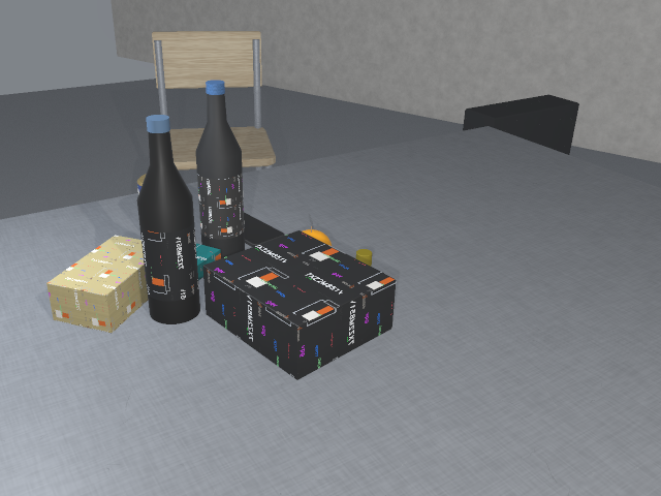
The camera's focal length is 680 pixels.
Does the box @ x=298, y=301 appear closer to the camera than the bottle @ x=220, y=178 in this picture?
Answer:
yes
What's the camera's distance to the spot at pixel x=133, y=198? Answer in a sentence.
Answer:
Along the camera's viewing axis, the spot at pixel x=133, y=198 is 141.3 centimetres out.
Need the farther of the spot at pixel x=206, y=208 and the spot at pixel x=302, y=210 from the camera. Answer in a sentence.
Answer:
Checking the spot at pixel x=206, y=208 against the spot at pixel x=302, y=210, the farther from the camera turns out to be the spot at pixel x=302, y=210.
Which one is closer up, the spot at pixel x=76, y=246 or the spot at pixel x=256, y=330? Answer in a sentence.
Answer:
Comparing the spot at pixel x=76, y=246 and the spot at pixel x=256, y=330, the smaller distance from the camera belongs to the spot at pixel x=256, y=330.
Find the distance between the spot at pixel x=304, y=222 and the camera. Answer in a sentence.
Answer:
The spot at pixel x=304, y=222 sits 133.0 centimetres from the camera.
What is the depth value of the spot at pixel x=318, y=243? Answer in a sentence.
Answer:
The spot at pixel x=318, y=243 lies at roughly 105.8 centimetres from the camera.
